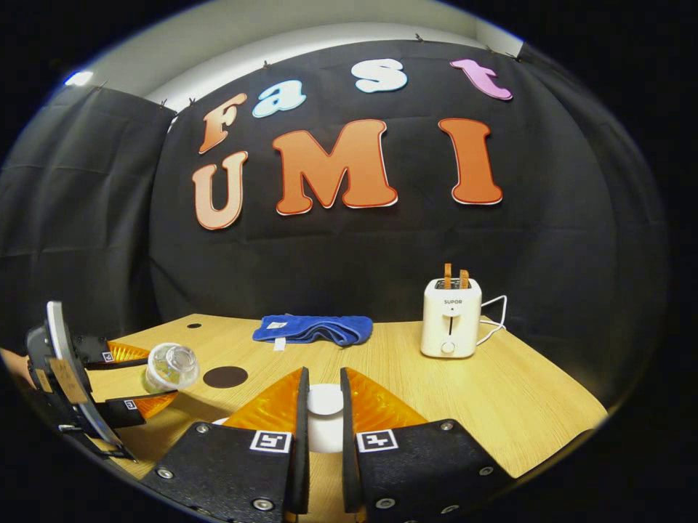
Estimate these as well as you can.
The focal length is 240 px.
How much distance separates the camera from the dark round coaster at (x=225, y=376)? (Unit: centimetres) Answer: approximately 35.5 cm
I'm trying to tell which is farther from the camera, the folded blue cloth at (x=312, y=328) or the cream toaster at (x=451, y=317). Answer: the folded blue cloth
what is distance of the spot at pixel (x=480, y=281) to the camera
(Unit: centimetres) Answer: approximately 53.8 cm
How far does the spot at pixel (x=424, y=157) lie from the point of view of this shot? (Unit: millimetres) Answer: approximately 522 mm
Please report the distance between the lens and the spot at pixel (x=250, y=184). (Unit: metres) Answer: approximately 0.675 m
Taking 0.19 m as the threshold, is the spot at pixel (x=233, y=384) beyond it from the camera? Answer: yep
